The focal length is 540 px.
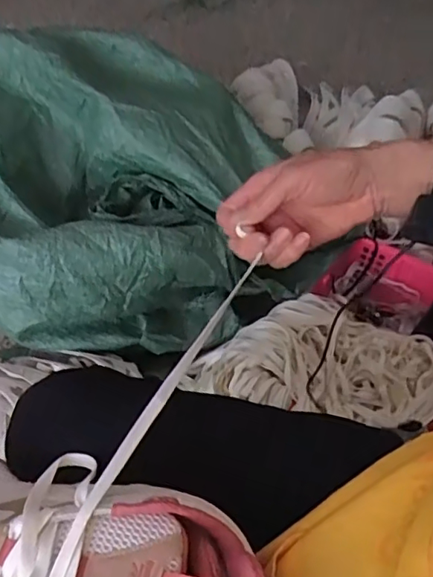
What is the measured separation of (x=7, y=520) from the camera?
0.301m

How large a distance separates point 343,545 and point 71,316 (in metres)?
0.523

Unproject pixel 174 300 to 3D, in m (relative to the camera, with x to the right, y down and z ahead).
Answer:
(-0.068, 0.021, 0.868)

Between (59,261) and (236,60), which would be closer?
(59,261)

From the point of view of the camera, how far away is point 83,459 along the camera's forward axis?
353mm

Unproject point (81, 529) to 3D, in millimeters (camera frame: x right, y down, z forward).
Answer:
(-76, 135, 285)

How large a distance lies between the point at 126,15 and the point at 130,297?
90.4cm

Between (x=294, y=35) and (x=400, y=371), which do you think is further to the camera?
(x=294, y=35)

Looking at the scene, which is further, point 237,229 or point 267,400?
point 267,400

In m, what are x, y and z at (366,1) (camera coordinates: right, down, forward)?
(0.287, -0.551, 1.151)

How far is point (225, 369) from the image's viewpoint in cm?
78.7

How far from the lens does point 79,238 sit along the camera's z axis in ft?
2.300

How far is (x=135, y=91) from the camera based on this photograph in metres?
0.797

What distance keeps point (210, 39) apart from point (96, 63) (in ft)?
1.569

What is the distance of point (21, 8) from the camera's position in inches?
59.14

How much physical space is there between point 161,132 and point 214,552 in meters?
0.590

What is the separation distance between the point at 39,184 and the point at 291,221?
435mm

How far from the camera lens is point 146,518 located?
29.5 centimetres

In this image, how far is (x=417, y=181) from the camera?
1.462ft

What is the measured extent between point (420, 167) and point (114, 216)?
1.405 ft

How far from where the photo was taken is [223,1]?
116.4 centimetres

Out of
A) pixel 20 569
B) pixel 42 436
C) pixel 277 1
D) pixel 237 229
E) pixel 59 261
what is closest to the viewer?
pixel 20 569

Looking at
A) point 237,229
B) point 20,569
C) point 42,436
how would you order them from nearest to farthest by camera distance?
point 20,569 < point 42,436 < point 237,229
